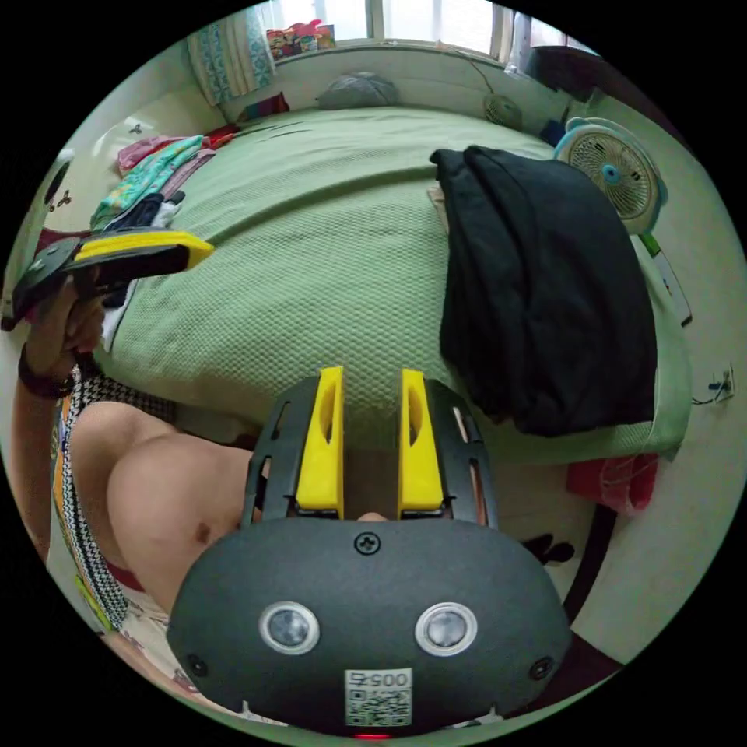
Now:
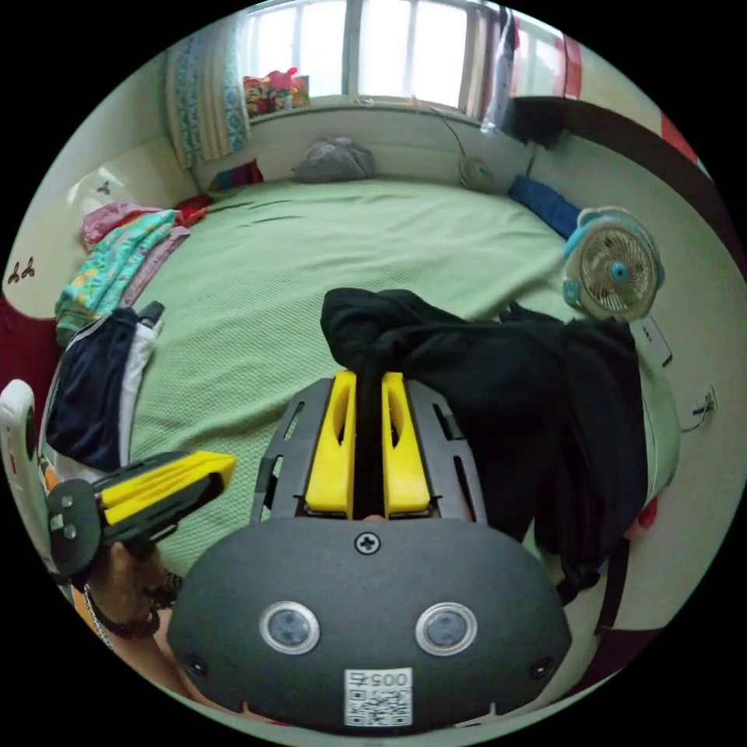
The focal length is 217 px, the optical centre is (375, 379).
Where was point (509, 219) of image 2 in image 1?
[521, 144]
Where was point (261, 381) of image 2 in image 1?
[240, 214]
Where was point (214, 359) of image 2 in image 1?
[214, 211]
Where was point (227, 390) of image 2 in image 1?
[216, 224]
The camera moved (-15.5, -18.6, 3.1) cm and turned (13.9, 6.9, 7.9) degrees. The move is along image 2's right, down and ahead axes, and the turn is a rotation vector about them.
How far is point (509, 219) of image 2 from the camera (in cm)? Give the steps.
Same point in image 1: (521, 144)
Lens distortion: too large to triangulate
Depth by eye ≈ 63.2 cm
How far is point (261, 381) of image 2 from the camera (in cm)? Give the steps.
Same point in image 1: (240, 214)
Lens distortion: too large to triangulate
Depth by eye ≈ 27.0 cm
